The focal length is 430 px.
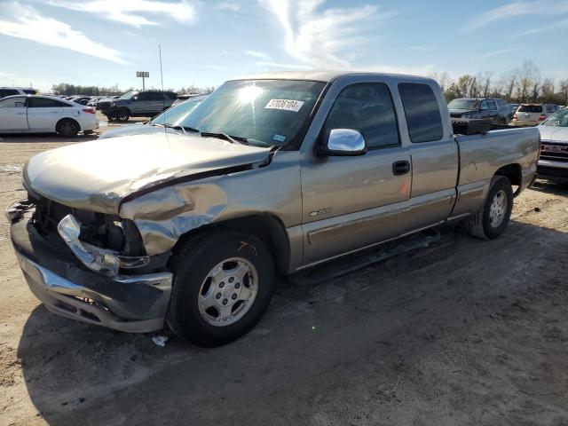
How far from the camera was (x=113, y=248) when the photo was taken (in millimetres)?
2660

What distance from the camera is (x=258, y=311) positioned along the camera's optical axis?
3.26 metres

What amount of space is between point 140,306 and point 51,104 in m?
15.9

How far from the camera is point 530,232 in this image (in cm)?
593

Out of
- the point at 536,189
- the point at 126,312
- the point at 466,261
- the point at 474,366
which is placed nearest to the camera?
the point at 126,312

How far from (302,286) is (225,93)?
2.00m

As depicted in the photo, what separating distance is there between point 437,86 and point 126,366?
3.97 m

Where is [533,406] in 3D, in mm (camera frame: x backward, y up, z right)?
(-2641, -1189, 1532)

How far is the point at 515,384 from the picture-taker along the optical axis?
283 centimetres

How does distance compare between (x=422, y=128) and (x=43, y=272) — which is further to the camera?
(x=422, y=128)

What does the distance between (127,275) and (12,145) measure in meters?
13.5

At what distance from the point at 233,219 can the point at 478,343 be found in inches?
81.8

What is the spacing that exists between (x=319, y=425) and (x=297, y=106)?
91.2 inches

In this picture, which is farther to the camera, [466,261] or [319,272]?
[466,261]

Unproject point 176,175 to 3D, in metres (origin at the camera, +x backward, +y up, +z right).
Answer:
(-2.63, 0.23, -0.66)

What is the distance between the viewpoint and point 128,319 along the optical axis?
259cm

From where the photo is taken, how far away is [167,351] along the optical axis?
306 cm

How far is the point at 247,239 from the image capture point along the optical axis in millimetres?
3008

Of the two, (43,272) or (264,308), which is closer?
(43,272)

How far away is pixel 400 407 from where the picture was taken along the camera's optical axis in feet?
8.50

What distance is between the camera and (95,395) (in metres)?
2.62

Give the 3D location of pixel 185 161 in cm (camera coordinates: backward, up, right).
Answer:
(-282, 34, -65)

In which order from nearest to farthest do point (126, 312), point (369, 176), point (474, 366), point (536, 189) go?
point (126, 312) < point (474, 366) < point (369, 176) < point (536, 189)
